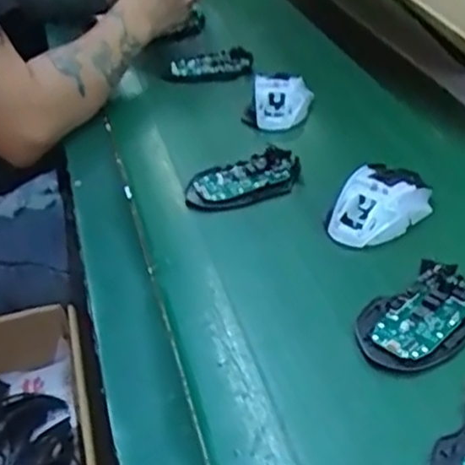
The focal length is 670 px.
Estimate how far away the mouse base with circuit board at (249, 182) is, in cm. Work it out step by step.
Edge pixels: (185, 198), (300, 163)
Physical size ~ 11.7 cm
Apparent size = sqrt((300 - 185)**2 + (198 - 163)**2) = 120 px
Depth = focal length * physical size / apparent size = 670 * 11.7 / 120 = 65.3 cm
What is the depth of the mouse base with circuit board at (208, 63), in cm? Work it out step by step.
Edge pixels: (162, 78), (253, 59)
Physical size ~ 11.9 cm
Apparent size = sqrt((253 - 162)**2 + (78 - 59)**2) = 93 px
Depth = focal length * physical size / apparent size = 670 * 11.9 / 93 = 85.7 cm
